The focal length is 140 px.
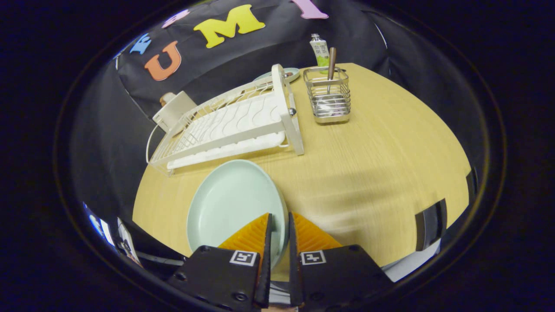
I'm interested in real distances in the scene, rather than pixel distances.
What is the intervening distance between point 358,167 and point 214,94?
849mm

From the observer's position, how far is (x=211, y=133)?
1.074ft

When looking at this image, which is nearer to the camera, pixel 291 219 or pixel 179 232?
pixel 291 219

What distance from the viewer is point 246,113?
332 millimetres

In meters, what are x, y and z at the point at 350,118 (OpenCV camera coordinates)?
(0.130, -0.089, 0.228)

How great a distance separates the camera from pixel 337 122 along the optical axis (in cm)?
23.0

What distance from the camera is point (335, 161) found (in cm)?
17.9

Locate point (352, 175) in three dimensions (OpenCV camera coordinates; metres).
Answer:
(0.089, 0.023, 0.159)

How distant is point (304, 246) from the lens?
78 mm

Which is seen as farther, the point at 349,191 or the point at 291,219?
the point at 349,191

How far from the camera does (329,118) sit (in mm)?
221

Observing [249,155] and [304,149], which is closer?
[304,149]

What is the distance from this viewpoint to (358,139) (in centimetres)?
19.2

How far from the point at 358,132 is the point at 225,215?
0.836ft

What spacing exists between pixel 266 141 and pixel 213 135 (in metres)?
0.182

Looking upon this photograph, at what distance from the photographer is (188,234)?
0.482 ft

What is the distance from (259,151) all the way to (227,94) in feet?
0.750
